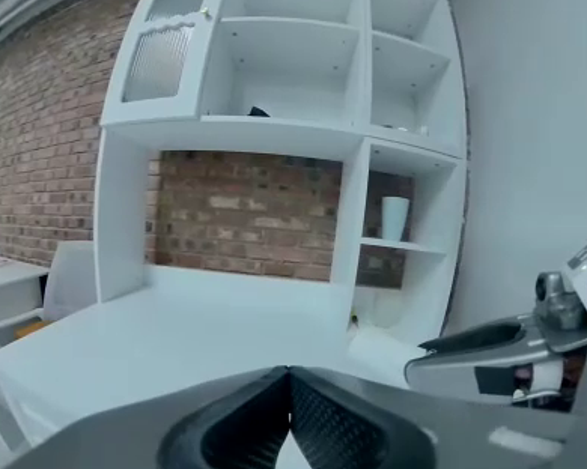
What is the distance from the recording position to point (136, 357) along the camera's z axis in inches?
13.99

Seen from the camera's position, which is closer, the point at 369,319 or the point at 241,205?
the point at 369,319

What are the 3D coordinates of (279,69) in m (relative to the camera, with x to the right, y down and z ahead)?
(-0.052, -0.603, 0.751)

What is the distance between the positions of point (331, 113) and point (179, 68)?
508 millimetres

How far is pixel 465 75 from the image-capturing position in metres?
0.837

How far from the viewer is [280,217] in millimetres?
866

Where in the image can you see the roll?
(380, 357)

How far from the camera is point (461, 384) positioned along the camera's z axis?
11.0 centimetres

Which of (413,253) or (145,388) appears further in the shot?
(413,253)

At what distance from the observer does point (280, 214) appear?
0.866 metres

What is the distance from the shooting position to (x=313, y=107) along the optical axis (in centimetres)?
77.5

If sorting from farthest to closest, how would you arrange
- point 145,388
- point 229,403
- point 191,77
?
point 191,77 → point 145,388 → point 229,403

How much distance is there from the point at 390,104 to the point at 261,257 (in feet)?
2.510

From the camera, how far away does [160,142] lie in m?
0.692

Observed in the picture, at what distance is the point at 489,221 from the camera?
28.64 inches

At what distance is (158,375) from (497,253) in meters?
1.066

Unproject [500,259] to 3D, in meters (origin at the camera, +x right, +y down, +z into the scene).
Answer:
(0.749, 0.071, 0.655)

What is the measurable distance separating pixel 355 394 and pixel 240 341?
47.3 cm
